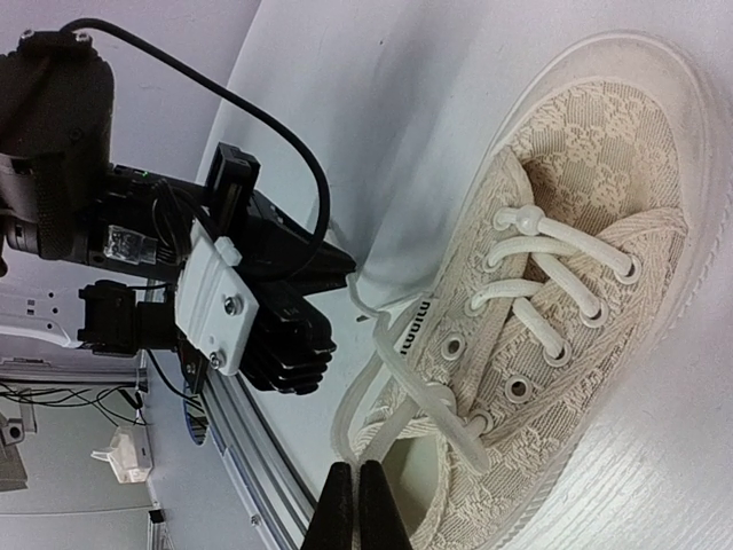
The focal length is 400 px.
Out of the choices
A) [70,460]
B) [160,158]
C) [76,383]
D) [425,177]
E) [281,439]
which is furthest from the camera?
[70,460]

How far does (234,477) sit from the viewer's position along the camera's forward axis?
13.88 inches

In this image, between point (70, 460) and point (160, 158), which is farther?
point (70, 460)

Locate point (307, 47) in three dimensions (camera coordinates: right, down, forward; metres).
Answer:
(-0.051, -0.228, 0.348)

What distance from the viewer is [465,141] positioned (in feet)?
0.662

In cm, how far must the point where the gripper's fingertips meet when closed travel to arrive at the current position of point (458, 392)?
3.9

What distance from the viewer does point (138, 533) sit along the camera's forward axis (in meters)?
1.343

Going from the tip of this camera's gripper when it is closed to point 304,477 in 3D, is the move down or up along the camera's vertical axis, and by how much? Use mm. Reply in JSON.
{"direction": "down", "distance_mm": 112}

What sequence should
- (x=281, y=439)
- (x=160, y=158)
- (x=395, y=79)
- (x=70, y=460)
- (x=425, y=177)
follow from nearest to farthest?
(x=425, y=177) → (x=395, y=79) → (x=281, y=439) → (x=160, y=158) → (x=70, y=460)

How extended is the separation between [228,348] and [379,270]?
12.7cm

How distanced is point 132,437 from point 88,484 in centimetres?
104.6

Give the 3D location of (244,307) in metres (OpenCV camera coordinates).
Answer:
(-0.040, 0.011, 0.133)

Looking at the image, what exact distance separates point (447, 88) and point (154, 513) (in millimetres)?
855

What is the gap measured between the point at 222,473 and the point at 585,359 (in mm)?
414

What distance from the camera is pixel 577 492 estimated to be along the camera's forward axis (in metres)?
0.137

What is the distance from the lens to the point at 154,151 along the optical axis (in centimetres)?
52.7

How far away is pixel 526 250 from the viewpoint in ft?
0.377

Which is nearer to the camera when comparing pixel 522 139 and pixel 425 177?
pixel 522 139

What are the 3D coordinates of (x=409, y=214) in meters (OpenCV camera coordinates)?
(0.030, -0.036, 0.230)

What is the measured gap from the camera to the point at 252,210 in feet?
0.651

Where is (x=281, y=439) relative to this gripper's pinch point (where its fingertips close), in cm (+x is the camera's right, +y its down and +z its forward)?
(-6.9, 9.1, 22.6)

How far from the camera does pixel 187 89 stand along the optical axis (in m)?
0.505

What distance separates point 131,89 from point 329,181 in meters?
0.398

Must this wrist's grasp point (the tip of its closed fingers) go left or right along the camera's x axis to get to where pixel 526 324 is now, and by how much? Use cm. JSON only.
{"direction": "right", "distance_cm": 4.8}

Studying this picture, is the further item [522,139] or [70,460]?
[70,460]

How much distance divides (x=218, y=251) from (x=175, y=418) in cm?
49.7

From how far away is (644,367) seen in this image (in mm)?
125
